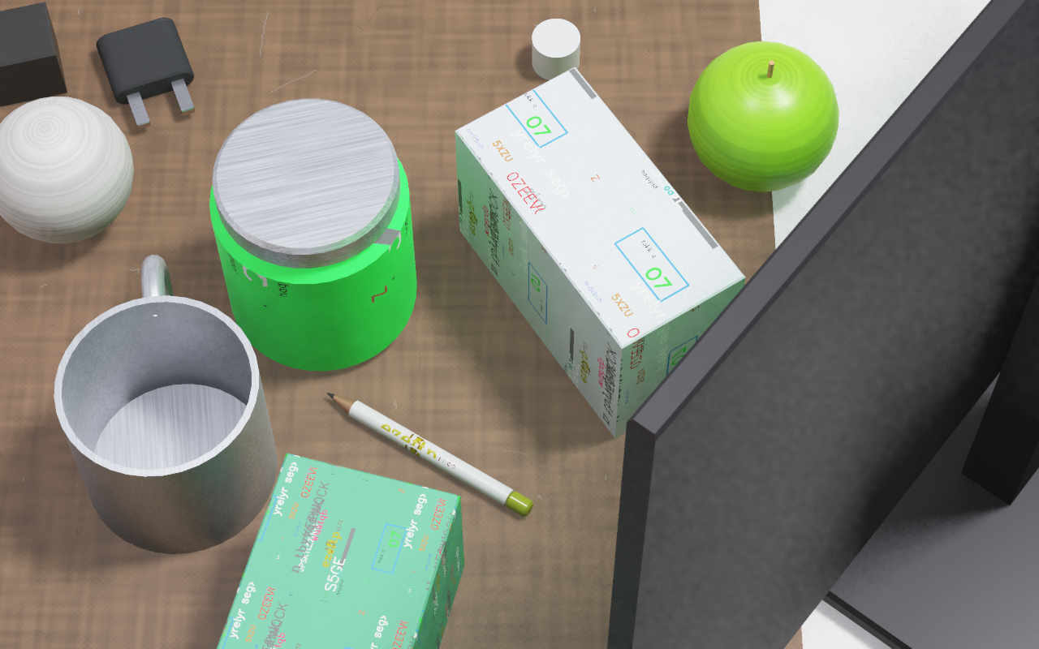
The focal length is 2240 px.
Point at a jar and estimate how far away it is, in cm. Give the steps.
Position in the image: (314, 234)
Edges: (295, 100), (333, 369)
Span in the image = sqrt((333 - 295)^2 + (369 - 100)^2) = 272 px
Physical span ≈ 12.3 cm
Depth = focal length * physical span / span in the image = 2240 * 12.3 / 272 = 101.3 cm
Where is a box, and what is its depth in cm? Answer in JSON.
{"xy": [589, 242], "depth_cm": 94.3}
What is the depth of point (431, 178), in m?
1.058
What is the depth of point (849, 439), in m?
0.702
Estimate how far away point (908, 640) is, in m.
0.933
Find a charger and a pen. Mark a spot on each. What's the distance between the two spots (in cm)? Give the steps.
Charger: at (146, 66), depth ≈ 107.4 cm
Pen: at (435, 455), depth ≈ 97.8 cm
Difference in the image plane ≈ 23.0 cm
Depth difference = 107.4 - 97.8 = 9.6 cm
Straight-line distance = sqrt(difference in the image plane^2 + depth difference^2) = sqrt(23.0^2 + 9.6^2) = 24.9 cm
